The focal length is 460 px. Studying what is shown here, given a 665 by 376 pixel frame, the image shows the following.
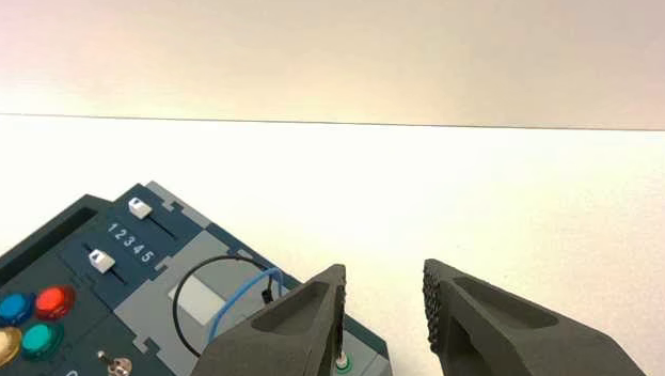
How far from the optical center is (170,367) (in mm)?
339

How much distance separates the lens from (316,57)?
0.538m

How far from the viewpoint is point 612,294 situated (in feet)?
1.278

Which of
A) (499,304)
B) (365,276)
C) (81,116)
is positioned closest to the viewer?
(499,304)

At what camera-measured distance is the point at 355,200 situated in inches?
19.95

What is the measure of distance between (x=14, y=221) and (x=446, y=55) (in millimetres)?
562

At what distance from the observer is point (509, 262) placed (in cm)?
42.3

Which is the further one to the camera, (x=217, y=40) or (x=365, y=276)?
(x=217, y=40)

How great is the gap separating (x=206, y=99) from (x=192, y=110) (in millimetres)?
36

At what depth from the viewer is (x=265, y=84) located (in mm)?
588

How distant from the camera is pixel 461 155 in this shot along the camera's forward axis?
0.520 meters

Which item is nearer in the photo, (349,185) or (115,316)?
(115,316)

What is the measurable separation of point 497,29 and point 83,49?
0.526 m

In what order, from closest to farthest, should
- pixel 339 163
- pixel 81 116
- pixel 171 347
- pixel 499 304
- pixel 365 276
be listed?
pixel 499 304 < pixel 171 347 < pixel 365 276 < pixel 339 163 < pixel 81 116

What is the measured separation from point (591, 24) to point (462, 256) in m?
0.260

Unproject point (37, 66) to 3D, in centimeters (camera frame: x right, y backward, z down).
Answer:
(-41.5, -66.8, -17.2)

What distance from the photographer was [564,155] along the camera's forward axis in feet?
1.615

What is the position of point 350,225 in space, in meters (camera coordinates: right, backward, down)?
(0.020, -0.486, 0.041)

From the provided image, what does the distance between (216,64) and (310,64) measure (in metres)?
0.125

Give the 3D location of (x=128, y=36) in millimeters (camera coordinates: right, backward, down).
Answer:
(-255, -588, -190)

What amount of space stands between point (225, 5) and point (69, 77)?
0.975 ft

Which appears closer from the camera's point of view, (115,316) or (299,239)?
(115,316)

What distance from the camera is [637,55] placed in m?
0.437
